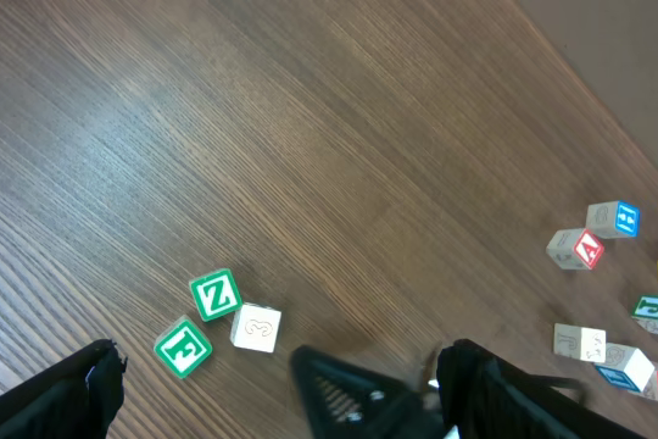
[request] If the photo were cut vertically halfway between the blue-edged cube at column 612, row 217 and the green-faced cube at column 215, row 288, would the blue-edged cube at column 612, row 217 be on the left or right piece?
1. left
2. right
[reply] 2.
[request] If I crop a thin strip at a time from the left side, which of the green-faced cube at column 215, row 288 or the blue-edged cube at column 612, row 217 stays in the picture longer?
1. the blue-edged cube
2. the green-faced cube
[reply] 1.
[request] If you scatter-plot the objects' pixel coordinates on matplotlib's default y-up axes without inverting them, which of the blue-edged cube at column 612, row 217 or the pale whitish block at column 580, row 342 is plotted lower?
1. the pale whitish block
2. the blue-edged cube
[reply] 2.
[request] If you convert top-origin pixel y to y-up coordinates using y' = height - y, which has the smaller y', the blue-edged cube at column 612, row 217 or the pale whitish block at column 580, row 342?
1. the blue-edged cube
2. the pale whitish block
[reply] 2.
